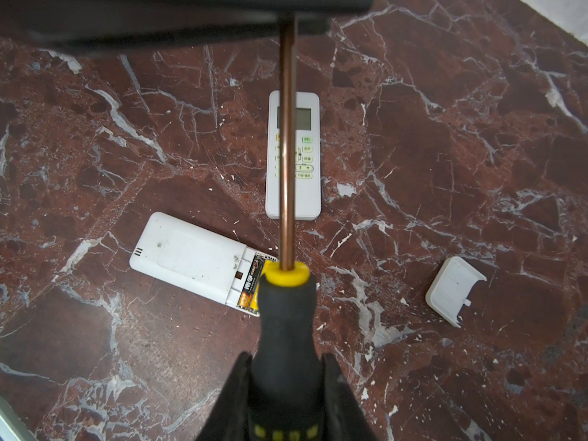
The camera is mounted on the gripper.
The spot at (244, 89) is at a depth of 11 inches.
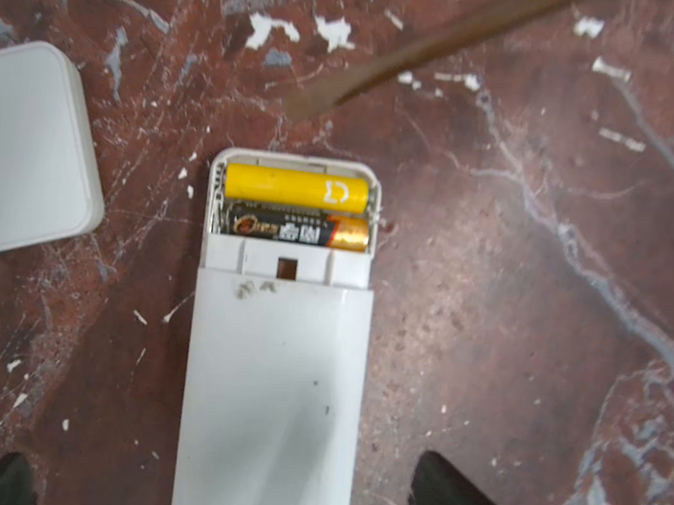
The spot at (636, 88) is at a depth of 7 inches.
